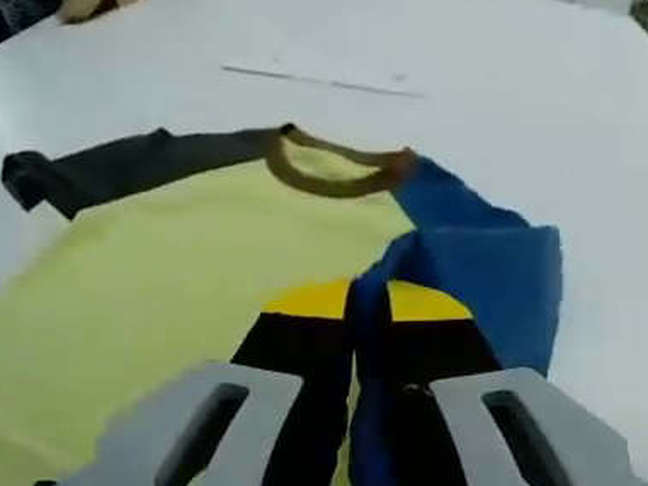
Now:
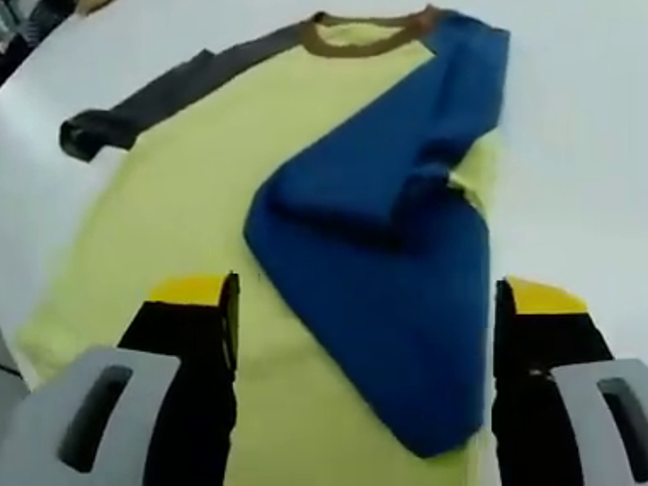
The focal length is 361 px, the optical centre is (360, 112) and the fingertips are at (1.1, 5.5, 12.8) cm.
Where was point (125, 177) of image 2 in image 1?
[59, 252]
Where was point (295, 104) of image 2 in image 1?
[248, 234]
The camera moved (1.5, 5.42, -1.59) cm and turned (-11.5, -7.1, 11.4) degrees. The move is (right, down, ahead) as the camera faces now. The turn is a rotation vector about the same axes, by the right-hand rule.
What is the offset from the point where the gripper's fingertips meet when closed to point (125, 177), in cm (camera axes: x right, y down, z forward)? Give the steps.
In image 1: (59, 252)
Lens distortion: too large to triangulate
Depth ≈ 27.5 cm
Right of the camera ≈ -21.5 cm
Down from the camera ≈ 5.9 cm
From the fingertips = (right, down, depth) - fingertips = (-21.5, 5.9, 27.5) - (1.1, 5.5, 12.8) = (-22.6, 0.4, 14.7) cm
Between the fingers? no
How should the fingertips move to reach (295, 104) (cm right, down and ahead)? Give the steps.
In image 1: (248, 234)
Lens distortion: too large to triangulate
Depth ≈ 27.9 cm
Right of the camera = (x - centre x) × depth / focal length = (295 - 360) × 27.9 / 361 = -5.0 cm
Down from the camera = (y - centre y) × depth / focal length = (104 - 112) × 27.9 / 361 = -0.6 cm
From the fingertips = (right, down, depth) - fingertips = (-5.0, -0.6, 27.9) - (1.1, 5.5, 12.8) = (-6.1, -6.1, 15.1) cm
Between the fingers? no
